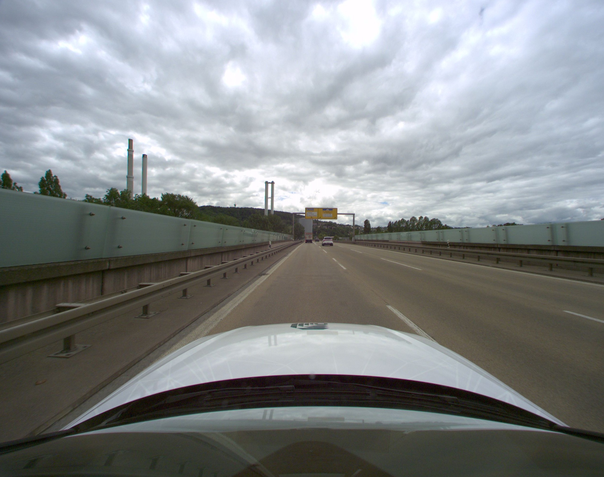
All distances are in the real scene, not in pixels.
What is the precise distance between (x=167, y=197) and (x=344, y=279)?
186 ft

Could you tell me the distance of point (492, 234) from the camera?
13694 millimetres

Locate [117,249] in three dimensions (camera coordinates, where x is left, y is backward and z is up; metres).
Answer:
(3.88, -4.63, -0.24)

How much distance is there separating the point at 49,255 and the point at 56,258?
0.14 meters

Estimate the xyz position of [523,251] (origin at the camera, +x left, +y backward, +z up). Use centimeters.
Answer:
(-1136, -1179, -75)

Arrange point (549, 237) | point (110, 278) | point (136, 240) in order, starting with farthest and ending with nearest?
1. point (549, 237)
2. point (136, 240)
3. point (110, 278)

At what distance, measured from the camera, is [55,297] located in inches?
140

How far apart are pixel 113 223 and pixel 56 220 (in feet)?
3.55

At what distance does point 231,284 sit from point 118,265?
124 inches

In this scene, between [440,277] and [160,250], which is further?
[440,277]

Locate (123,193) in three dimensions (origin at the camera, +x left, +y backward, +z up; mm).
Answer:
(31494, -38892, 7471)

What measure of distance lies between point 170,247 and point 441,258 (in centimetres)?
1599

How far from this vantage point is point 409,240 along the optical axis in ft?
81.8

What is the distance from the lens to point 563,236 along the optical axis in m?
9.90

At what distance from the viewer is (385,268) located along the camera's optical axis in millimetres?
11120

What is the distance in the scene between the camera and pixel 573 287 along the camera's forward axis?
6.63m

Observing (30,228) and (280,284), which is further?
(280,284)

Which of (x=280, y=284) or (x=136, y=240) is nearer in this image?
(x=136, y=240)

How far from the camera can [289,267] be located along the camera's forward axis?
39.3 ft

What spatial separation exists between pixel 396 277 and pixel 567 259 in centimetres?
653

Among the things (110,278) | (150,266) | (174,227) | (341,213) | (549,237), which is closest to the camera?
(110,278)

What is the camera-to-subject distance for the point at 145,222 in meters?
5.45

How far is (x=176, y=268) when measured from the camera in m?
6.77
